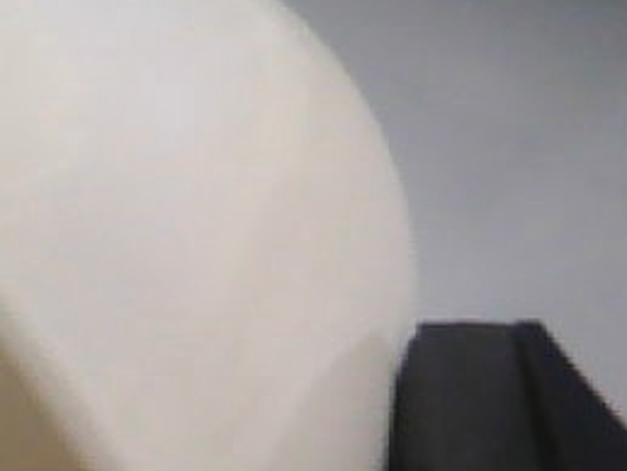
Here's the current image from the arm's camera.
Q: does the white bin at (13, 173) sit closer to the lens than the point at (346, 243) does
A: Yes.
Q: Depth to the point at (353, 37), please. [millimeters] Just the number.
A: 1532
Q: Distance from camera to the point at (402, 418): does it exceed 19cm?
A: No.
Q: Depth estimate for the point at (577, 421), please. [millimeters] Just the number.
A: 99
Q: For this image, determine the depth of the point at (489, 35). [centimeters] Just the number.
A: 151.7
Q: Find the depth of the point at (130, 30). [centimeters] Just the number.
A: 11.8
